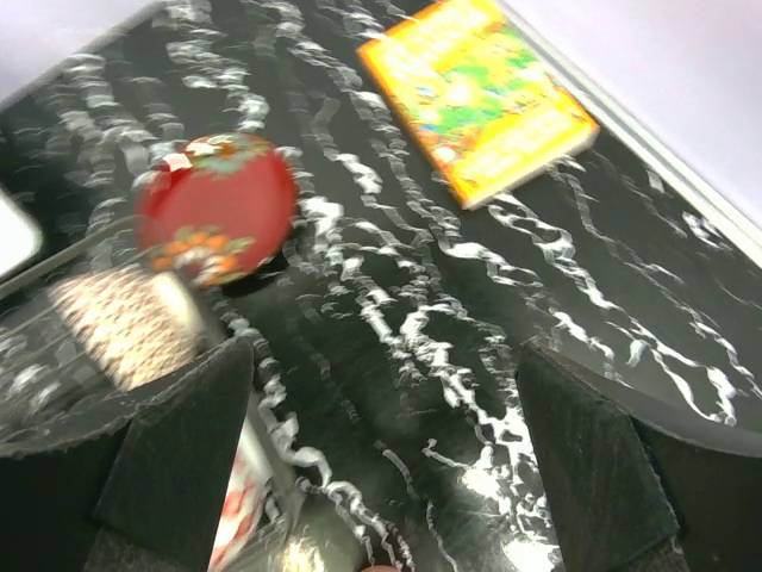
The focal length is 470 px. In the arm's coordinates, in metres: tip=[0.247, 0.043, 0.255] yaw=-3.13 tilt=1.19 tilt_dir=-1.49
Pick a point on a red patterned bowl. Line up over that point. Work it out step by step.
Red patterned bowl: pixel (220, 196)
Going straight down, the gripper lands at: (433, 407)
Gap right in the picture ≈ -0.196 m
Gap up in the picture ≈ 0.200 m
Picture right, in the arm's axes = (cos(yaw), sin(yaw)) = (cos(-3.13), sin(-3.13)) = (-1.000, -0.012)
Picture up, in the arm's axes = (-sin(yaw), cos(yaw)) = (0.012, -1.000)
Move = gap right × picture right + gap up × picture up = -0.196 × (-1.000, -0.012) + 0.200 × (0.012, -1.000) = (0.198, -0.198) m
New position = tip + move = (0.247, 0.043) + (0.198, -0.198) = (0.445, -0.155) m
Distance to move = √(0.198² + (-0.198)²) = 0.280 m
Lined up before the move (within 0.02 m)? 0.280 ≥ 0.02, so no
